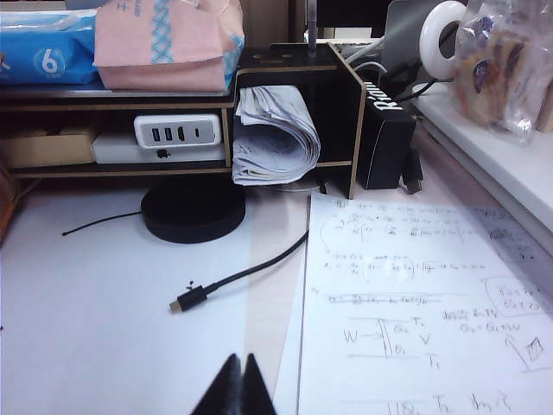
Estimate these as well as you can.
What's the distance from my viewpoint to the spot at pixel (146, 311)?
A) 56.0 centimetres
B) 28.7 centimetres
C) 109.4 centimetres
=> B) 28.7 centimetres
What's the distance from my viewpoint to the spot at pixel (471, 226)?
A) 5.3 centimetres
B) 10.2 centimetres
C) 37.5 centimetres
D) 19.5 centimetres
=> C) 37.5 centimetres
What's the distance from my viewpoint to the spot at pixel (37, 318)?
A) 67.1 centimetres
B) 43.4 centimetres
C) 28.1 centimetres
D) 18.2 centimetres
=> C) 28.1 centimetres
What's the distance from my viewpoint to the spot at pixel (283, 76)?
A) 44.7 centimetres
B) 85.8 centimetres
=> A) 44.7 centimetres
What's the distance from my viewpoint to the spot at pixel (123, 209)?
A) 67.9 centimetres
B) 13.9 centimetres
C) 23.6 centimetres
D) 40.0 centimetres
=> D) 40.0 centimetres
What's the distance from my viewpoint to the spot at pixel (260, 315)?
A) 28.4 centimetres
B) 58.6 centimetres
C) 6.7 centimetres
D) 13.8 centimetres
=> A) 28.4 centimetres
